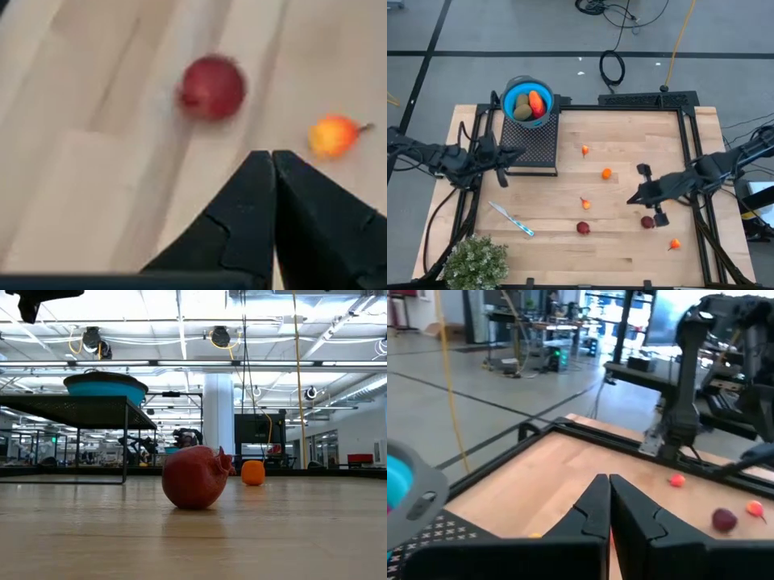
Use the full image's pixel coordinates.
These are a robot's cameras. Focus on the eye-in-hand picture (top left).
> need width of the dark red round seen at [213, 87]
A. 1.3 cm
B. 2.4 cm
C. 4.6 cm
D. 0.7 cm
C.
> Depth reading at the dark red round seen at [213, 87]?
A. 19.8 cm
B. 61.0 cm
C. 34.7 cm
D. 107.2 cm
C.
